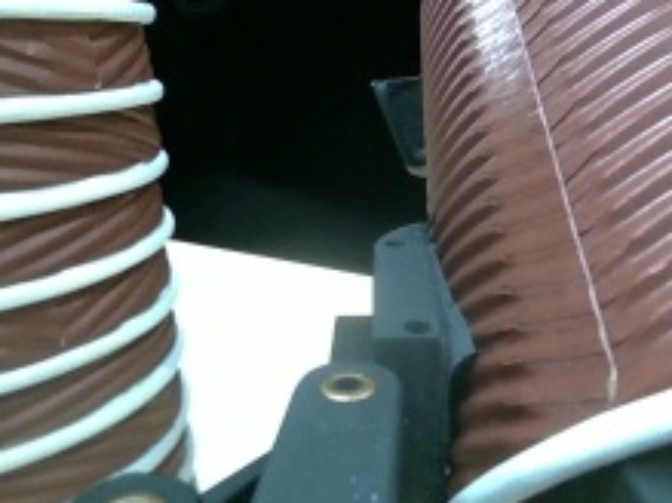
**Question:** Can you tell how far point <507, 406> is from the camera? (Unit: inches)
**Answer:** 2.9 in

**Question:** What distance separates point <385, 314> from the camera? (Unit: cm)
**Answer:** 8.5 cm

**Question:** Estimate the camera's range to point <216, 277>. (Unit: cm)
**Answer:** 55.1 cm

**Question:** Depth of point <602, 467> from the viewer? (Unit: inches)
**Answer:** 2.5 in

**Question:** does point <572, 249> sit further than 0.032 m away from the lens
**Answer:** yep

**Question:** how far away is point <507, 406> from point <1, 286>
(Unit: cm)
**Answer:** 8.1 cm

